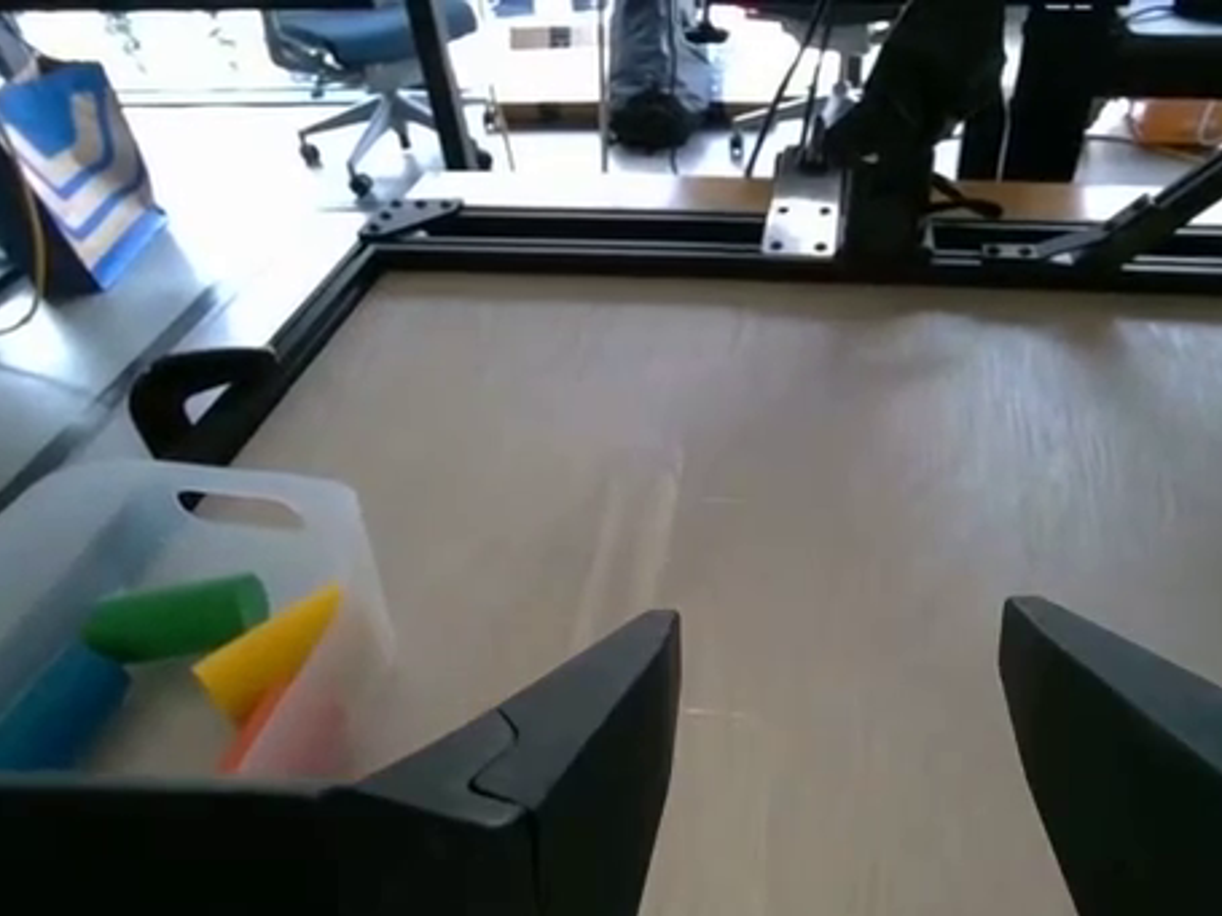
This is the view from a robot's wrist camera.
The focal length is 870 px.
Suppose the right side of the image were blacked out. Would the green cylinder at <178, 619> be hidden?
no
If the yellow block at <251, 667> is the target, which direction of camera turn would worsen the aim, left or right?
right
